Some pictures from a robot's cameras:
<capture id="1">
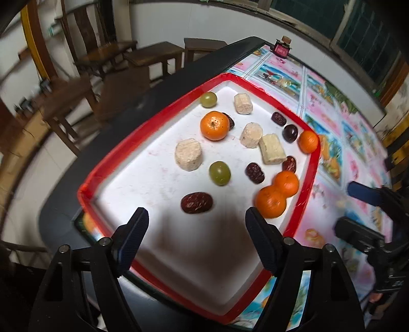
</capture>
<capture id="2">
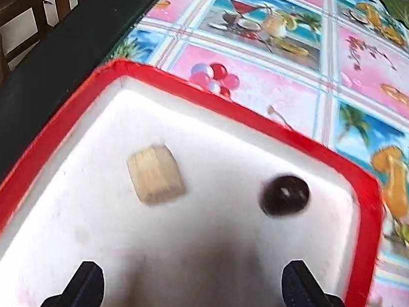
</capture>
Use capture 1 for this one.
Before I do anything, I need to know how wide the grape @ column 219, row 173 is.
2 cm.
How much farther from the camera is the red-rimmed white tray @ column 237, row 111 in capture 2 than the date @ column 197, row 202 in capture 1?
4 cm.
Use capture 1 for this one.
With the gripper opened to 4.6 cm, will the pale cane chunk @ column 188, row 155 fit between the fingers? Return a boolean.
True
